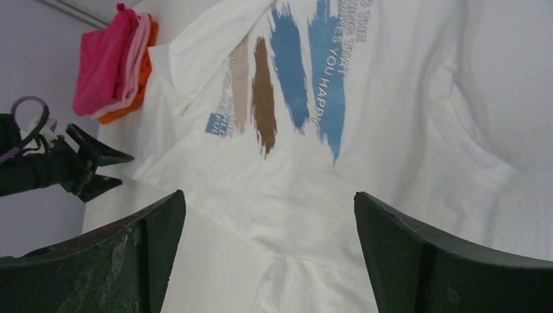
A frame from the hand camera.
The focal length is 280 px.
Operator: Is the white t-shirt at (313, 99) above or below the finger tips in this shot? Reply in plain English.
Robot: The white t-shirt at (313, 99) appears above the finger tips in the shot.
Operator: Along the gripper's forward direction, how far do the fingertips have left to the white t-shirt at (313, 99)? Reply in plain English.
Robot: 0.186 m along the approach axis.
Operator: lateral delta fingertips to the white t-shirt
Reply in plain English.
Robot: Around 0.048 m right.
